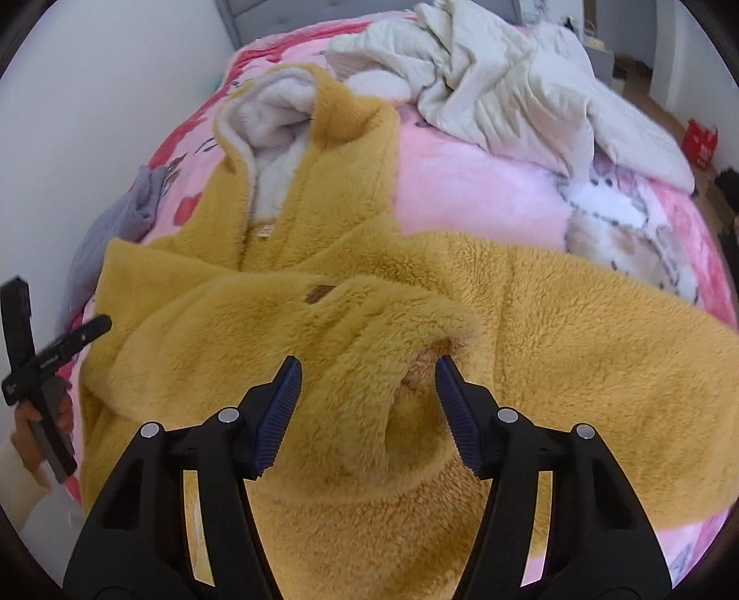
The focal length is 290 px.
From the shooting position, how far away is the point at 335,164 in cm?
28.0

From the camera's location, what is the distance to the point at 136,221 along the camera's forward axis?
1.251ft

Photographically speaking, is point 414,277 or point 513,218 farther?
point 513,218

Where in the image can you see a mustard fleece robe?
(287, 323)

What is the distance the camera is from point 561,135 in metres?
0.192

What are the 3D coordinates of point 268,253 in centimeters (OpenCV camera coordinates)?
(-9.3, -3.6, 25.5)

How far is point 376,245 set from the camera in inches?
8.40

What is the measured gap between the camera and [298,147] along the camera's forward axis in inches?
12.55

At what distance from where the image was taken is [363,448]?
10.8cm

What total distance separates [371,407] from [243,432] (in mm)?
56

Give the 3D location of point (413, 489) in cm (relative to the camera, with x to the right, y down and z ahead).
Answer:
(2.8, 11.9, 13.8)

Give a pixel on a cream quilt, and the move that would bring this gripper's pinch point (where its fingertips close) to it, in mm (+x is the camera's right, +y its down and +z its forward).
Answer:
[508, 79], offset (174, -300, 113)

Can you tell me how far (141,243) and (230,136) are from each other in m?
0.297

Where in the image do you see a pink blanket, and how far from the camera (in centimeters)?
[462, 194], 26.8 centimeters

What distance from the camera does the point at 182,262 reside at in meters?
0.256

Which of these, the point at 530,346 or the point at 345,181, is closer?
the point at 530,346

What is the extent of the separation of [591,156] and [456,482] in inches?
12.20

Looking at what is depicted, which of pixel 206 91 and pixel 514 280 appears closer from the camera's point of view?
pixel 514 280

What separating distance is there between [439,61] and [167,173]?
65.6cm

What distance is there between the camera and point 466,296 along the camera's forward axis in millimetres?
182
